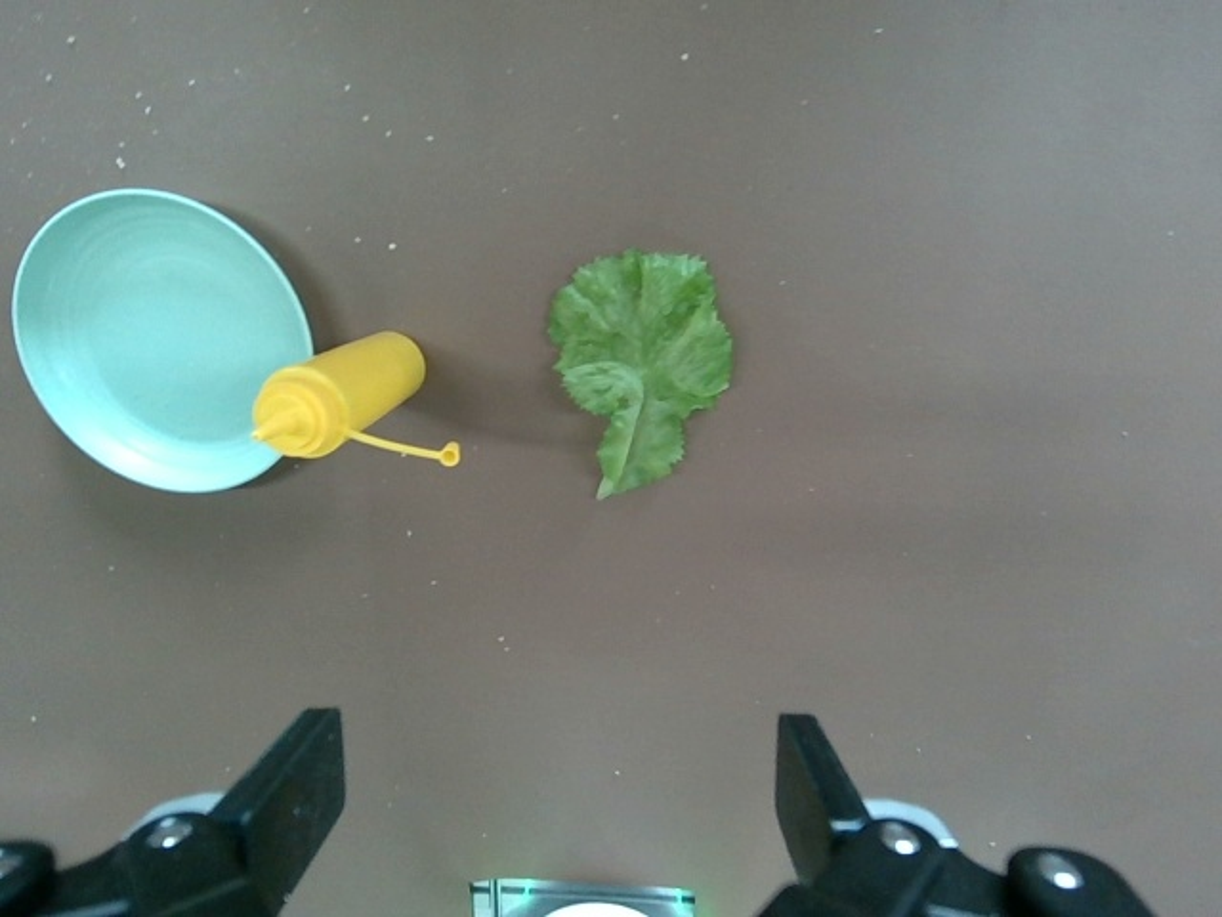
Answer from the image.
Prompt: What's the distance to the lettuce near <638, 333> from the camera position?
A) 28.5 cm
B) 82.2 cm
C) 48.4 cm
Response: C)

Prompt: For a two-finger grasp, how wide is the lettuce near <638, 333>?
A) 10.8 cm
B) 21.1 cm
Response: A)

